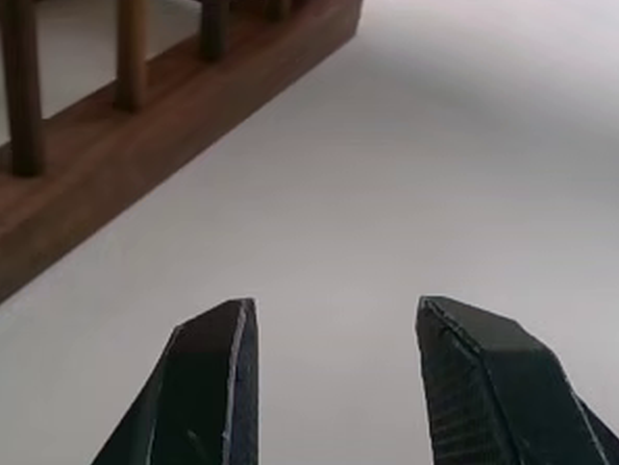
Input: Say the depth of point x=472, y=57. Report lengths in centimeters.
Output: It's about 30.8 cm away.
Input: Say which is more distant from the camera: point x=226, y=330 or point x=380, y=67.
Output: Point x=380, y=67 is deeper.
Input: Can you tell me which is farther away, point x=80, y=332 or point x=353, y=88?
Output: It would be point x=353, y=88.
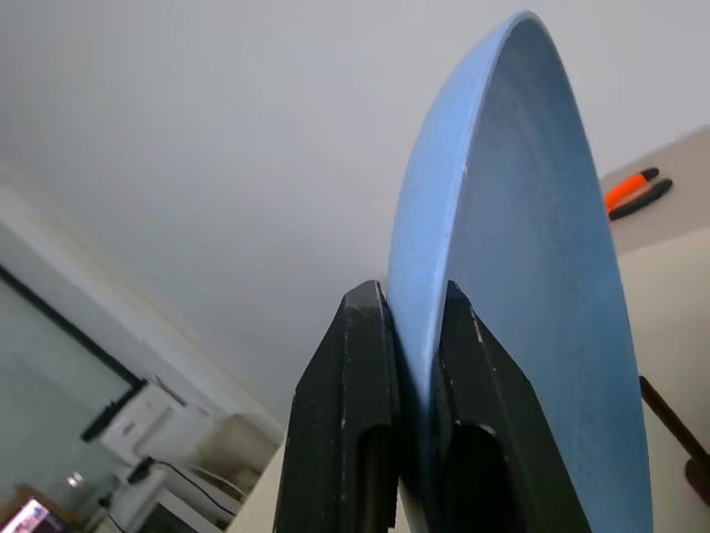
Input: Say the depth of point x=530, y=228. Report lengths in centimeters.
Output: It's about 18.2 cm away.
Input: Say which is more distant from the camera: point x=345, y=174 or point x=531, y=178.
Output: Point x=345, y=174 is deeper.
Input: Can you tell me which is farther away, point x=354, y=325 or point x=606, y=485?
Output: It would be point x=606, y=485.
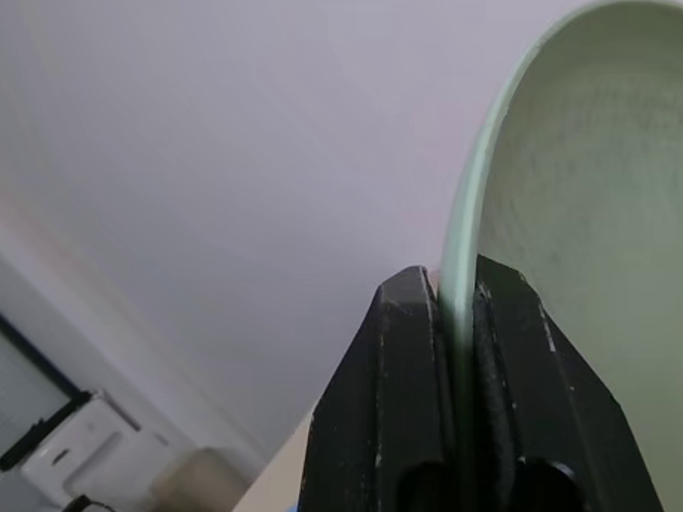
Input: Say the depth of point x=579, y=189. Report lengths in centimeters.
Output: It's about 13.9 cm away.
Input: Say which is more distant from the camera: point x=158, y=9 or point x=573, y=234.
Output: Point x=158, y=9 is deeper.
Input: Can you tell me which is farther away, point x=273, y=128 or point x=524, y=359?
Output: It would be point x=273, y=128.
